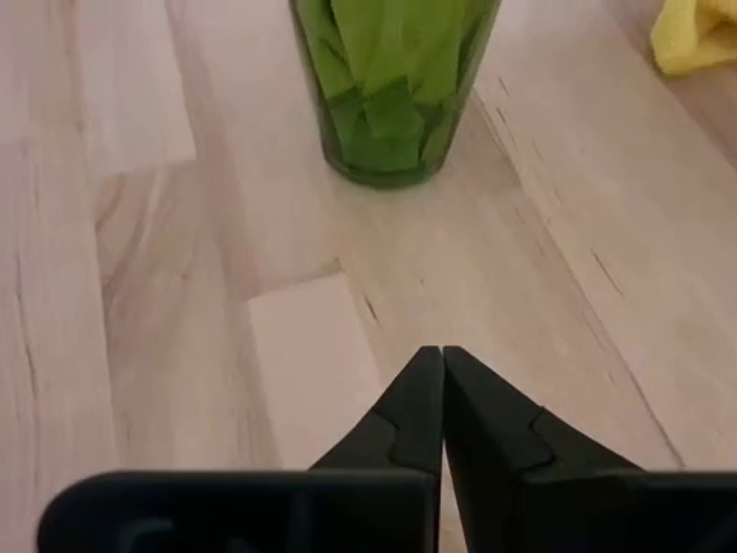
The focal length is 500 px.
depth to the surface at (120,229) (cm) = 21
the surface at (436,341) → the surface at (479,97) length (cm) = 14
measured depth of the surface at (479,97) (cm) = 26
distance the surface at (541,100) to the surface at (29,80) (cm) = 26
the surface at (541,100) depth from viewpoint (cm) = 26
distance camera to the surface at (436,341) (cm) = 19
